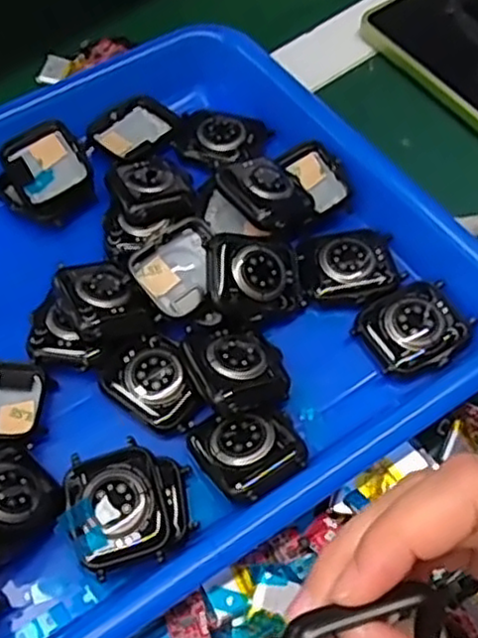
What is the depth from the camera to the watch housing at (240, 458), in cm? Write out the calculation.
Edge pixels: (205, 474), (288, 419)
Real span across the line of sight ≈ 3.8 cm
Span in the image = √((288 − 205)² + (474 − 419)²) = 100 px
Focal length ≈ 710 px
Depth = focal length × real span ÷ span in the image = 710 × 3.8 ÷ 100 = 27.0 cm
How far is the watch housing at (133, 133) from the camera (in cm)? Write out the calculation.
Edge pixels: (101, 152), (162, 104)
Real span across the line of sight ≈ 4.0 cm
Span in the image = √((162 − 101)² + (152 − 104)²) = 78 px
Depth = focal length × real span ÷ span in the image = 710 × 4.0 ÷ 78 = 36.4 cm
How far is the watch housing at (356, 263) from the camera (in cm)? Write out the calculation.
Edge pixels: (299, 275), (402, 275)
Real span across the line of sight ≈ 4.6 cm
Span in the image = 402 − 299 = 103 px
Depth = focal length × real span ÷ span in the image = 710 × 4.6 ÷ 103 = 31.7 cm
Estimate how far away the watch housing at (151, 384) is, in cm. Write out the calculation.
Edge pixels: (118, 348), (191, 420)
Real span across the line of sight ≈ 4.2 cm
Span in the image = √((191 − 118)² + (420 − 348)²) = 103 px
Depth = focal length × real span ÷ span in the image = 710 × 4.2 ÷ 103 = 29.0 cm
